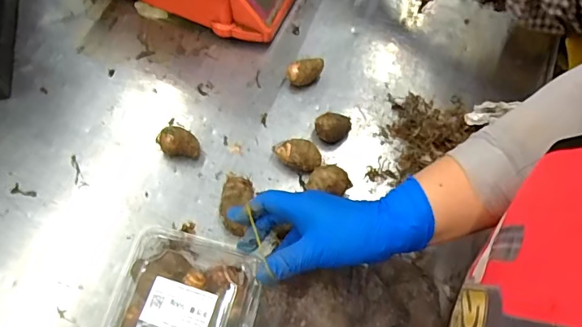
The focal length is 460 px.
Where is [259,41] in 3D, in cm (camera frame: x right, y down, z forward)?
(-4.1, -16.1, 60.5)

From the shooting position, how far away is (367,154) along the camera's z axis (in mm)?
560

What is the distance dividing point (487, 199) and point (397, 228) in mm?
76

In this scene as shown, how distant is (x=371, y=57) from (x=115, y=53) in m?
0.343

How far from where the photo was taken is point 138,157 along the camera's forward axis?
0.551m

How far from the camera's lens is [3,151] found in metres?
0.554

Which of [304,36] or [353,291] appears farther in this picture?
[304,36]

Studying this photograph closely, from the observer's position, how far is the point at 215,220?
0.526m

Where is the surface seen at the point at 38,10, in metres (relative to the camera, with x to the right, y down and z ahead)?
(-0.356, -0.216, 0.650)

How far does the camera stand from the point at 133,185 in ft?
1.761

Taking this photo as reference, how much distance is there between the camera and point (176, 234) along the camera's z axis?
46.4cm

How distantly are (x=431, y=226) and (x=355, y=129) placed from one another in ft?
0.724

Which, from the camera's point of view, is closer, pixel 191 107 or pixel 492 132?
pixel 492 132

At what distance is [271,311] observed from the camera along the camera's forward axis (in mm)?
459

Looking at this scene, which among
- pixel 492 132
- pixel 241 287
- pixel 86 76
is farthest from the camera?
pixel 86 76

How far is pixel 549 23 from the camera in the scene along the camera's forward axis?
53.1 centimetres

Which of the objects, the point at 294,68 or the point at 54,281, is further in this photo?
the point at 294,68

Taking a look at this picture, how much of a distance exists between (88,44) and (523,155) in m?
0.544

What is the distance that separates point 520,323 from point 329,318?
0.838ft

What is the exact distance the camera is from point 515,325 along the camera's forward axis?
23.6 cm

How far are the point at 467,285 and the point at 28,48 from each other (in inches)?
23.89

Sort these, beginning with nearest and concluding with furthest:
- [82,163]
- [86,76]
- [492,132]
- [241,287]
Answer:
1. [492,132]
2. [241,287]
3. [82,163]
4. [86,76]

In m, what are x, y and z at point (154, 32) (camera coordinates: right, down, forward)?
(-0.186, -0.179, 0.629)
